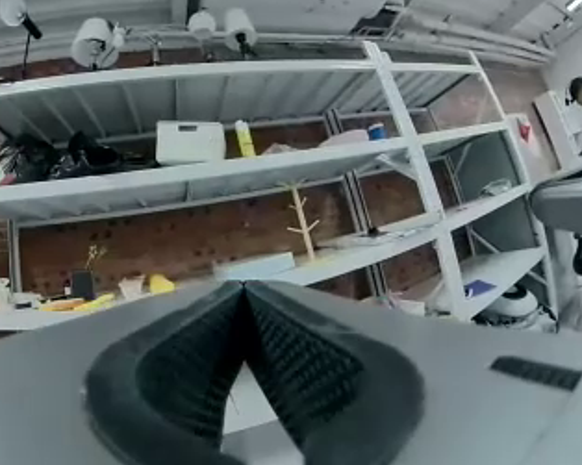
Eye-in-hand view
Question: How far is the brick wall seen at (149,254) located from the spot at pixel (280,19)? Use a full sentence.
Answer: The distance from the brick wall seen at (149,254) to the spot at pixel (280,19) is 1.71 meters.

Question: How far is the spot at pixel (26,239) located from the spot at pixel (460,176)? Use a full sentence.
Answer: The distance from the spot at pixel (26,239) to the spot at pixel (460,176) is 2.88 meters.

Question: How far is the spot at pixel (258,402) located from the spot at pixel (353,204)? Use a full sentence.
Answer: The distance from the spot at pixel (258,402) to the spot at pixel (353,204) is 1.20 meters.

Question: How far is the spot at pixel (95,152) located from the spot at pixel (406,143)? Use a full sentence.
Answer: The distance from the spot at pixel (95,152) to the spot at pixel (406,143) is 1.25 meters.

Question: Please tell me the depth of the spot at pixel (95,152) as seen from the camera. Use a full sentence.
Answer: The spot at pixel (95,152) lies at roughly 0.72 meters from the camera.

